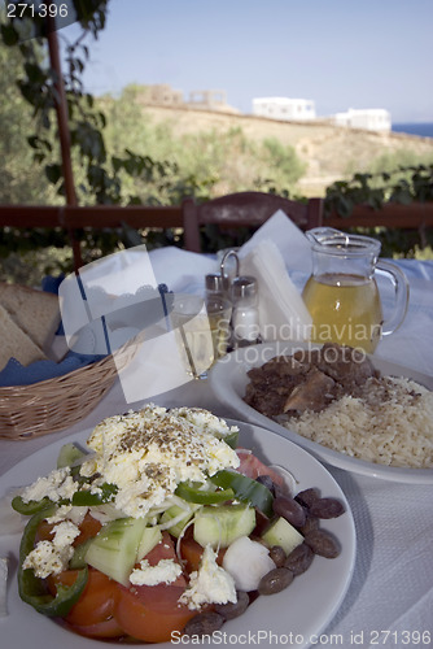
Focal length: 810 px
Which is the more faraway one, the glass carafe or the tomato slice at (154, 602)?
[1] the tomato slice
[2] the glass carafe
2
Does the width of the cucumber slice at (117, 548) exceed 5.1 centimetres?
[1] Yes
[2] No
2
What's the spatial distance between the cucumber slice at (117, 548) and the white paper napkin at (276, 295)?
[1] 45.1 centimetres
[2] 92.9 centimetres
1
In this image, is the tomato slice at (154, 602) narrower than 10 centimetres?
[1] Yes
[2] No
1
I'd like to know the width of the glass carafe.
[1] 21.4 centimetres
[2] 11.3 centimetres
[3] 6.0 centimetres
2
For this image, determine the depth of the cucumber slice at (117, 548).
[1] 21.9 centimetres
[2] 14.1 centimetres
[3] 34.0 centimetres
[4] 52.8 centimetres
4
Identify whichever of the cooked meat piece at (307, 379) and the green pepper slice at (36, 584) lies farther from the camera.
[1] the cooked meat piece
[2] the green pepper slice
1
